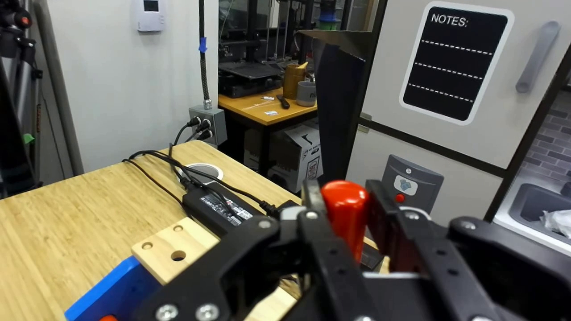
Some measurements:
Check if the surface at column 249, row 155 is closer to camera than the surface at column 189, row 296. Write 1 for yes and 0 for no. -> 0
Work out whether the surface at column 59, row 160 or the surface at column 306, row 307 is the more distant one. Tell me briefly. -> The surface at column 59, row 160 is farther.
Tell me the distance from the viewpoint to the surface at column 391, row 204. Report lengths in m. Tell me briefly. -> Somewhere near 0.140 m.
